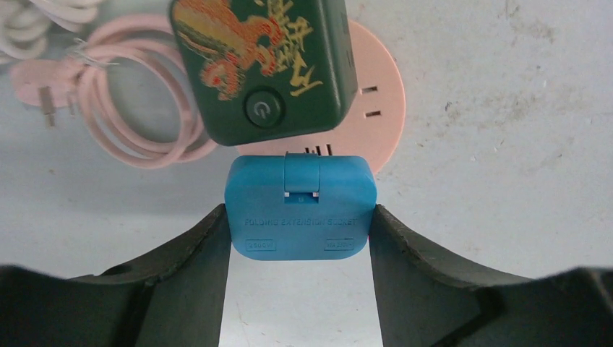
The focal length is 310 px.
### Tell me the width of the blue folding extension socket seen at (301, 196) in the real world. Use centimetres.
About 6.3 cm.

### What's the depth to the round pink plastic power socket seen at (366, 134), in centimetres?
About 16.8 cm.

### Which is further off, the dark green box-shaped adapter or the blue folding extension socket seen at (301, 196)?
The blue folding extension socket.

